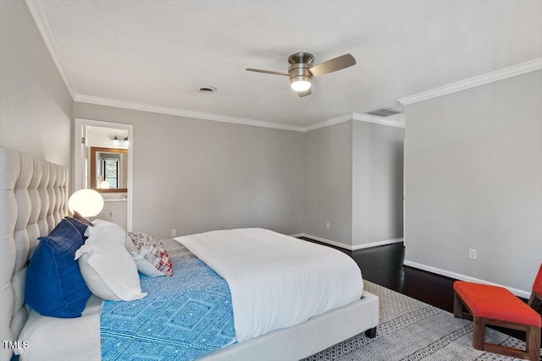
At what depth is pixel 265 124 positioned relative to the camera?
547 cm

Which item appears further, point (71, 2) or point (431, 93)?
point (431, 93)

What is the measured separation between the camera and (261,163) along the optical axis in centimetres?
546

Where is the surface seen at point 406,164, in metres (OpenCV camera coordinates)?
(2.00, -0.24, 4.05)

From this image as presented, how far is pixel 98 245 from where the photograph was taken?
1.54 meters

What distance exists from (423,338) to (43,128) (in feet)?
11.5

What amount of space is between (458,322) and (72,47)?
4.25 metres

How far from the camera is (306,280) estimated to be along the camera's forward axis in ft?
6.29

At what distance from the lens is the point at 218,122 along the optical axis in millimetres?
4957

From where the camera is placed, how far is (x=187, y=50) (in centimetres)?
256

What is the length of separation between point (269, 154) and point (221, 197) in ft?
4.38

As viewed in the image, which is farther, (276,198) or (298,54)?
(276,198)

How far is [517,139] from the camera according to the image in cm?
298

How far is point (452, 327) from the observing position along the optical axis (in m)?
2.35

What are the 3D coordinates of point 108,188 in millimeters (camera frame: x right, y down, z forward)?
(-3022, 158, 5137)

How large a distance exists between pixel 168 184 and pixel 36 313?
3118mm

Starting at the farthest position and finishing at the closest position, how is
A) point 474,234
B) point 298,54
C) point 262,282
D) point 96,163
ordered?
point 96,163 → point 474,234 → point 298,54 → point 262,282

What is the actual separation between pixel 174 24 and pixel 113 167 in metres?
4.05

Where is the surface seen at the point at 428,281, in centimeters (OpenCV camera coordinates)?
(197, 126, 344)

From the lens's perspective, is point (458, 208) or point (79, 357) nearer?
point (79, 357)

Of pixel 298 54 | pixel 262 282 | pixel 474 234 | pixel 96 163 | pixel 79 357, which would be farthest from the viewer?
pixel 96 163

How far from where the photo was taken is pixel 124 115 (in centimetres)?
413

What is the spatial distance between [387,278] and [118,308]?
3.14m
